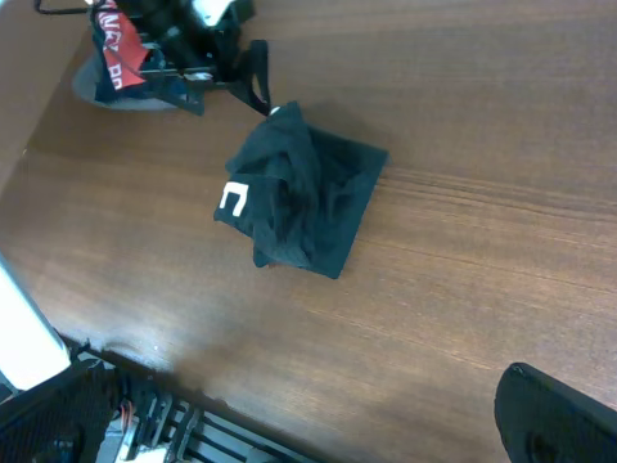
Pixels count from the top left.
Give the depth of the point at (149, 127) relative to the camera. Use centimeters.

77.6 cm

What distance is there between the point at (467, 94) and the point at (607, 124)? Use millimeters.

161 mm

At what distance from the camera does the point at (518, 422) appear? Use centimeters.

8.7 cm

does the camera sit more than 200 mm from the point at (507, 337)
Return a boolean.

true

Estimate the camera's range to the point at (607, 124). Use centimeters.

46.7 cm

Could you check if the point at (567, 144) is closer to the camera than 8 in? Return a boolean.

false

